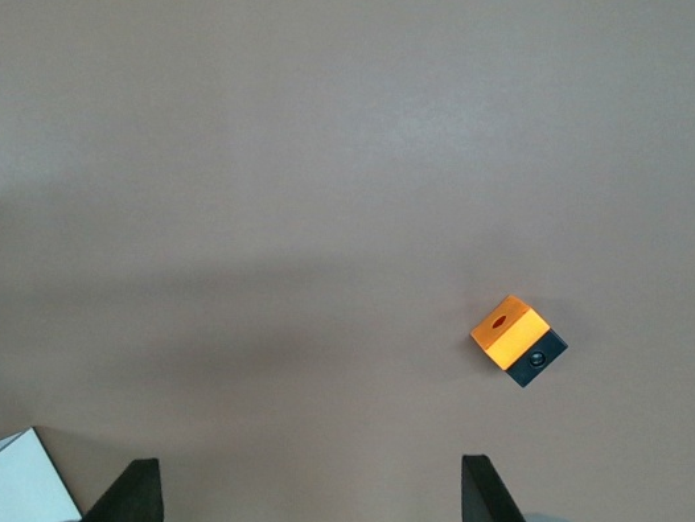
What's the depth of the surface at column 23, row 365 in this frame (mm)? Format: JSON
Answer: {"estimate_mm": 649}
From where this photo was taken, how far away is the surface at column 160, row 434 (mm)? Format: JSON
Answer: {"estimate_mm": 664}
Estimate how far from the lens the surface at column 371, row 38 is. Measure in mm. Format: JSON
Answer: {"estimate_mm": 588}
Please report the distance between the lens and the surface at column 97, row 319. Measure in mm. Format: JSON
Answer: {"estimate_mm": 640}
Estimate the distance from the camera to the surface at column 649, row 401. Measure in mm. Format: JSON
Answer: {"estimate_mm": 656}
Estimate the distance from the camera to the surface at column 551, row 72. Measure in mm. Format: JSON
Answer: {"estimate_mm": 594}
